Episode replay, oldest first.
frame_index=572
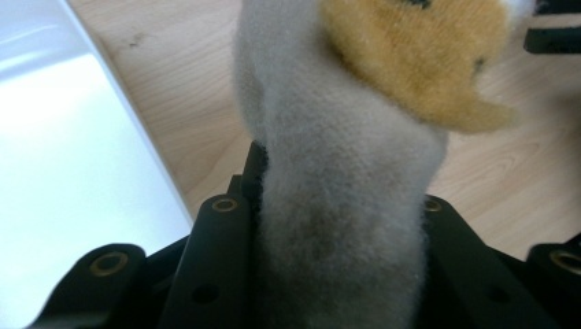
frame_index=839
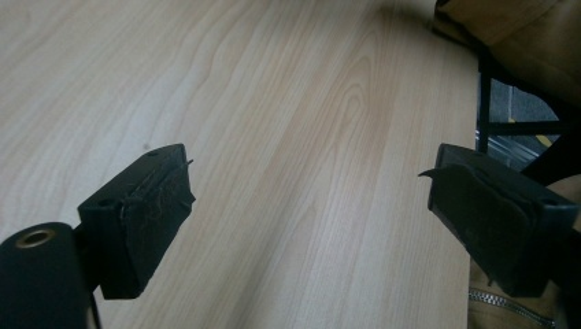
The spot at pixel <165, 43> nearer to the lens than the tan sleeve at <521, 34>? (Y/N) Y.
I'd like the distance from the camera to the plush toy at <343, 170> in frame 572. Roughly 6.1 cm.
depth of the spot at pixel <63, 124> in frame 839 Roughly 18.0 cm.
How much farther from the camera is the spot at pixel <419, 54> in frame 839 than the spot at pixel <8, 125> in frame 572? 8.5 cm.
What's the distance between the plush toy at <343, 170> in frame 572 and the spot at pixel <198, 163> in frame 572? Roughly 20.3 cm.
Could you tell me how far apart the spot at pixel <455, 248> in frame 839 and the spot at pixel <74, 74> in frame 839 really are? Roughly 28.9 cm.
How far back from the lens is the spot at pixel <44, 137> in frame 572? Roughly 21.9 cm.
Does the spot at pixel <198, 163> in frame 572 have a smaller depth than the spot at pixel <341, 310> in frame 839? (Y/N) N.
